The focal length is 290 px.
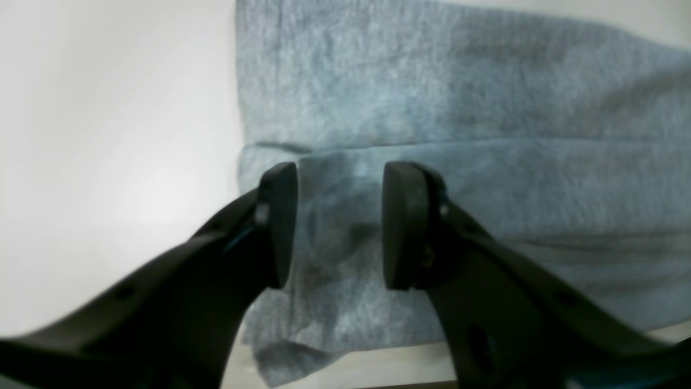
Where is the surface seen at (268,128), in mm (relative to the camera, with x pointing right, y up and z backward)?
(-44, 36, -154)

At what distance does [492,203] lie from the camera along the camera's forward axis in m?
0.152

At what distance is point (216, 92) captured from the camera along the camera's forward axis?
0.153m

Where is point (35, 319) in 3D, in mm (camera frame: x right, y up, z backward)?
(-168, -65, -153)

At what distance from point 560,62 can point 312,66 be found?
0.145 meters

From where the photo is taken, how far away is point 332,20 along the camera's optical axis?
154mm

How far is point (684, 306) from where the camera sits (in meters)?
0.189

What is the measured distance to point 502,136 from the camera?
17.1 centimetres

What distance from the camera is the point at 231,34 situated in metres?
0.150

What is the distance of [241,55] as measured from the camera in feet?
0.489

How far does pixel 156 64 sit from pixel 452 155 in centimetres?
16.0

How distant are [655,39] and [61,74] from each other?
1.108 feet

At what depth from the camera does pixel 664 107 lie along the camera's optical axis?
0.180 meters

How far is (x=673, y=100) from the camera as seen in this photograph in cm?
18.0

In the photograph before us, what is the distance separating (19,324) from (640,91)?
0.378 meters

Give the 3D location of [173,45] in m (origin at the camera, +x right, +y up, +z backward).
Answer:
(-0.090, 0.078, -0.148)

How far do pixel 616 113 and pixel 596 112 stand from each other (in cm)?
1.5

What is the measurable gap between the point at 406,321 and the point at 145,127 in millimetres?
171
